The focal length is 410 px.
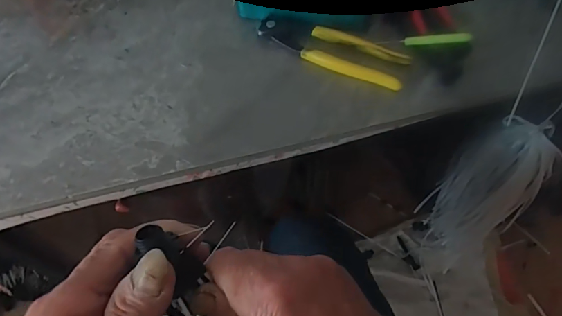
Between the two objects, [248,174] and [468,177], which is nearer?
[468,177]

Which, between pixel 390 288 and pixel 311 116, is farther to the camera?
pixel 390 288

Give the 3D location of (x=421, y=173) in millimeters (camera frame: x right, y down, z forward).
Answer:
(394, 44, 1146)

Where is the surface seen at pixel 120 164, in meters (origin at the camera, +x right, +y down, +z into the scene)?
(-0.145, 0.006, 0.368)

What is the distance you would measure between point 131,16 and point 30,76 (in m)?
0.127

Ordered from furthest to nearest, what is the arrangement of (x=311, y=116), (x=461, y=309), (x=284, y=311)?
(x=461, y=309)
(x=311, y=116)
(x=284, y=311)

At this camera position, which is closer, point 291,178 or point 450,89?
point 450,89

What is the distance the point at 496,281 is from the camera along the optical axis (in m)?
1.040

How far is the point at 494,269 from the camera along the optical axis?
105.0 centimetres

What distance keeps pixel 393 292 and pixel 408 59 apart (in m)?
0.801

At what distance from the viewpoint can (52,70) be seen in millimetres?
427

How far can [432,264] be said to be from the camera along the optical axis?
3.486ft

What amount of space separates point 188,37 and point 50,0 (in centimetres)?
19.0

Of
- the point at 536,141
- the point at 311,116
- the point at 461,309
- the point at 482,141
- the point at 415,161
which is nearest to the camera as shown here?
the point at 311,116

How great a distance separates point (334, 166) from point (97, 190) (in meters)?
0.917

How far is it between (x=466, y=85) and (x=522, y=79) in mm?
49

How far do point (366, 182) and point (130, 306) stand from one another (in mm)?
1072

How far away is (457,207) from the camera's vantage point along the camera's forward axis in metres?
0.971

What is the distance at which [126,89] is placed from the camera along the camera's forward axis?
16.31 inches

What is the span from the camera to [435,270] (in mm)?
1052

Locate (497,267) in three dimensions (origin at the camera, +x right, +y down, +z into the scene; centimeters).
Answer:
(55.8, 28.2, 104.8)

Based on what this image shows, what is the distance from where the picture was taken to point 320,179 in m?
1.218

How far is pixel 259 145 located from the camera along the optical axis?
372 mm
